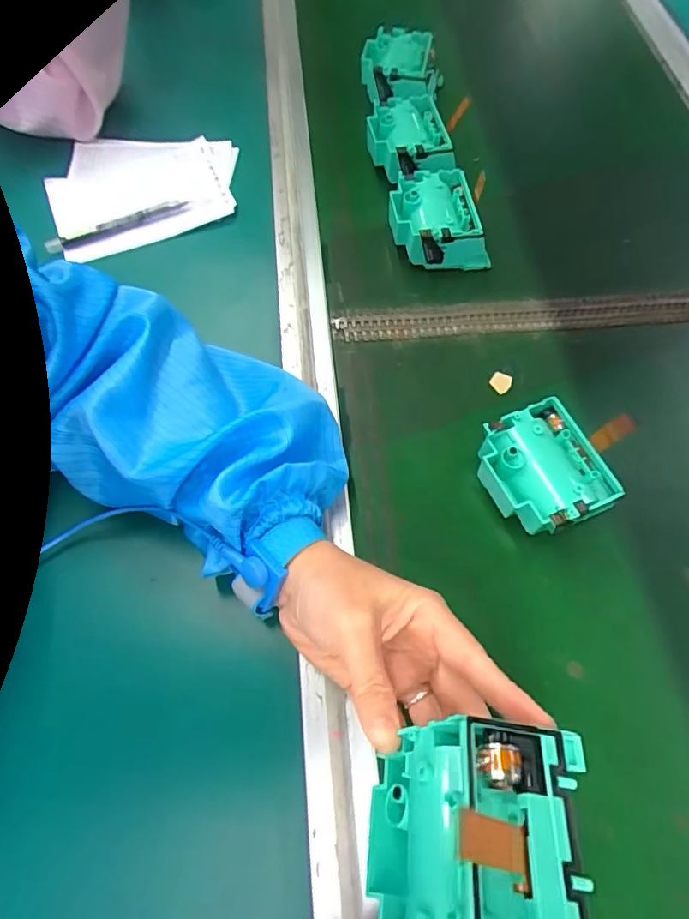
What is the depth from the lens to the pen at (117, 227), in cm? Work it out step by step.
Edge pixels: (46, 248), (189, 203)
True span parallel to the image plane ≈ 13.0 cm
Span in the image = √((189 − 46)² + (248 − 203)²) = 150 px
Focal length ≈ 510 px
Distance = focal length × true span / span in the image = 510 × 13.0 / 150 = 44.2 cm
